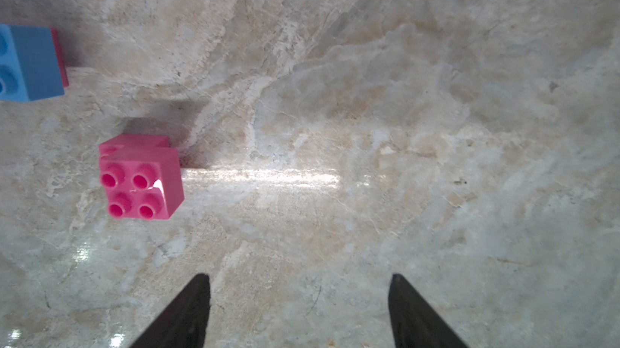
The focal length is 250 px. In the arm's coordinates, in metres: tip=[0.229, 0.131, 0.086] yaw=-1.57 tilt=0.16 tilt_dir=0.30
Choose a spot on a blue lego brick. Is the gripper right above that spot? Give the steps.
Blue lego brick: pixel (8, 65)
Spot straight below the gripper: (311, 187)
Error right in the image ≈ -0.136 m
Error up in the image ≈ 0.073 m
Image right, in the arm's axes = (cos(yaw), sin(yaw)) = (cos(-1.57), sin(-1.57)) = (0.001, -1.000)
Image up, in the arm's axes = (-sin(yaw), cos(yaw)) = (1.000, 0.001)
Move = error right · image right + error up · image up = -0.136 · (0.001, -1.000) + 0.073 · (1.000, 0.001) = (0.073, 0.136) m
New position = tip + move = (0.229, 0.131) + (0.073, 0.136) = (0.302, 0.267) m
Length of the move = √(0.073² + 0.136²) = 0.154 m
Lined up (within 0.02 m)? 0.154 ≥ 0.02, so no
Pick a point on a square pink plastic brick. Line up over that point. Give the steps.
Square pink plastic brick: pixel (141, 181)
Spot straight below the gripper: (311, 187)
Error right in the image ≈ -0.085 m
Error up in the image ≈ 0.020 m
Image right, in the arm's axes = (cos(yaw), sin(yaw)) = (cos(-1.57), sin(-1.57)) = (0.001, -1.000)
Image up, in the arm's axes = (-sin(yaw), cos(yaw)) = (1.000, 0.001)
Move = error right · image right + error up · image up = -0.085 · (0.001, -1.000) + 0.020 · (1.000, 0.001) = (0.020, 0.085) m
New position = tip + move = (0.229, 0.131) + (0.020, 0.085) = (0.249, 0.216) m
Length of the move = √(0.020² + 0.085²) = 0.087 m
Already lined up (within 0.02 m)? 0.087 ≥ 0.02, so no
